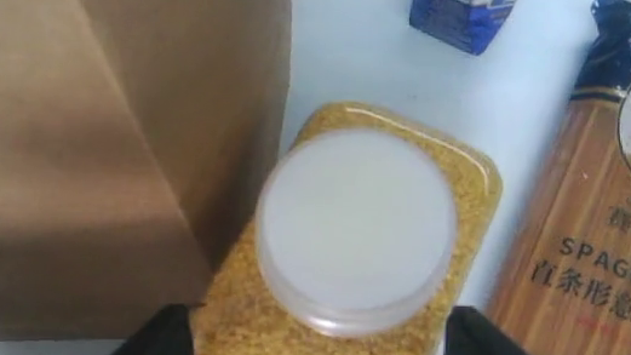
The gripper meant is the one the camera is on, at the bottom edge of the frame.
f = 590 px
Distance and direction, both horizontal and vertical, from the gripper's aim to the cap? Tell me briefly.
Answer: About 7 mm right and 23 mm up.
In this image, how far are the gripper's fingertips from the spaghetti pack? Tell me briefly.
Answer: 167 mm in a straight line.
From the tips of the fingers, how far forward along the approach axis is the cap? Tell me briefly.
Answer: Roughly 6 mm ahead of the tips.
